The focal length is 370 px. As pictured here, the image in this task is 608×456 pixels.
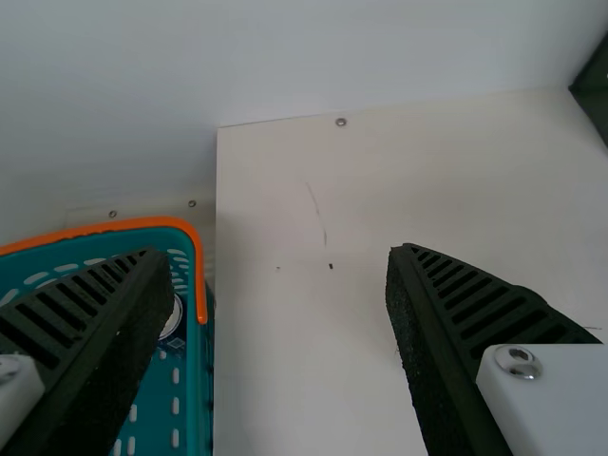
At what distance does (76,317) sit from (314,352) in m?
0.303

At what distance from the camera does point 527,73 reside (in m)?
0.474

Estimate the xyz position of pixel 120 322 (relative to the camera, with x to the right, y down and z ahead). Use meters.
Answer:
(-0.043, 0.023, 0.085)

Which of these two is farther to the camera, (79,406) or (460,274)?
(460,274)

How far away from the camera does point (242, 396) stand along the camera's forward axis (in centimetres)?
34.8

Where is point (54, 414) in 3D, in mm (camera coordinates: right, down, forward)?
(-43, 33, 63)

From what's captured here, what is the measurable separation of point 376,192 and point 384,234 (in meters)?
0.055

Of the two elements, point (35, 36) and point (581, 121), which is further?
point (581, 121)

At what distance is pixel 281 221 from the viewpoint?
433mm

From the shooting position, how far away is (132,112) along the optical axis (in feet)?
1.530

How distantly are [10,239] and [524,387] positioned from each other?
0.657 m

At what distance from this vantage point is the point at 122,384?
8.6 cm

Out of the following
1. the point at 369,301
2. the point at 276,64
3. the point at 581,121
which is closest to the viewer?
the point at 369,301

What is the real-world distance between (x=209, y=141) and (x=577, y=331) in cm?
50.7

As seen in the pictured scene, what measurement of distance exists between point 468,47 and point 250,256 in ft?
1.159

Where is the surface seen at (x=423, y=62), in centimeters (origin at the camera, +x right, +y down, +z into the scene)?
(14.4, -19.3, 44.5)

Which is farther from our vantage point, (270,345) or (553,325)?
(270,345)

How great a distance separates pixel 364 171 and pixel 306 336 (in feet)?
0.689

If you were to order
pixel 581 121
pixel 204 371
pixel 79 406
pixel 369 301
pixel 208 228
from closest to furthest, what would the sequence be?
1. pixel 79 406
2. pixel 204 371
3. pixel 369 301
4. pixel 581 121
5. pixel 208 228

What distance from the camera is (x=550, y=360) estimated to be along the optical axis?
66 millimetres

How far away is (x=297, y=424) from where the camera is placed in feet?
1.094

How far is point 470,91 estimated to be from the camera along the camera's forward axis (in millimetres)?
492

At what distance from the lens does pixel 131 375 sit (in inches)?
3.60
